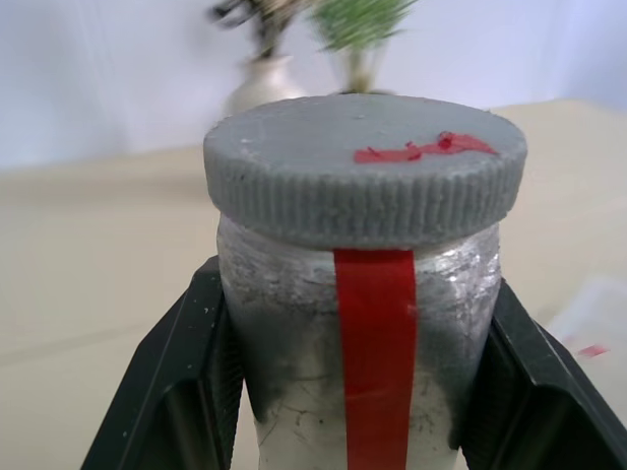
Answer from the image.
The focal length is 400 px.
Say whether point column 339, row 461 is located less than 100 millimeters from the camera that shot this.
yes
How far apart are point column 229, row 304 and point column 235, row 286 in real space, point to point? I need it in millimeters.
6 millimeters
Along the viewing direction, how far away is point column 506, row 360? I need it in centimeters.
6.1 centimeters
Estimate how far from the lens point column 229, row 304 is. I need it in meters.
0.068 meters
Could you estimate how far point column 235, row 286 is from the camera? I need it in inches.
2.5 inches
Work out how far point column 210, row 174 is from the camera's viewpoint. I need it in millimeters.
60 millimeters
